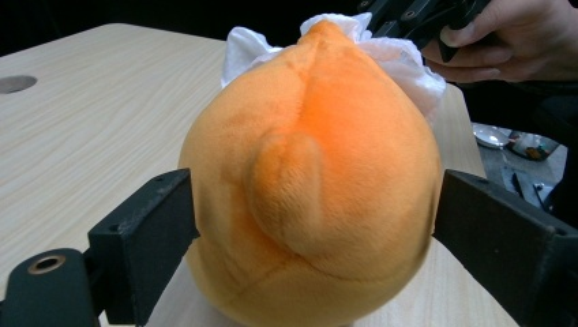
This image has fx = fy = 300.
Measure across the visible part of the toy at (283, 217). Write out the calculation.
Actual size ≈ 9.4 cm
Endpoints: (206, 295), (407, 94)
Size in pixels = √((407 - 206)² + (295 - 94)²) = 284 px
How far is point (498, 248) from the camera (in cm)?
7.3
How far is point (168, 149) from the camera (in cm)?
26.8
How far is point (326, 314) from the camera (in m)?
0.09
